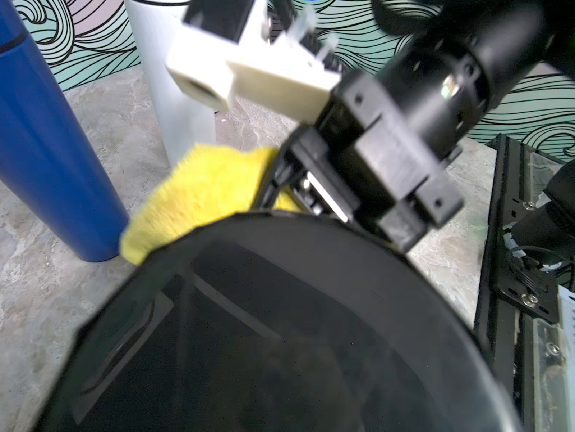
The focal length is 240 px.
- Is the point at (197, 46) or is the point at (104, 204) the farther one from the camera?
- the point at (104, 204)
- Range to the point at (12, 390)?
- 0.185 m
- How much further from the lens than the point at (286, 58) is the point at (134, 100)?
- 0.312 m
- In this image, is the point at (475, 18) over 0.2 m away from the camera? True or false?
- false
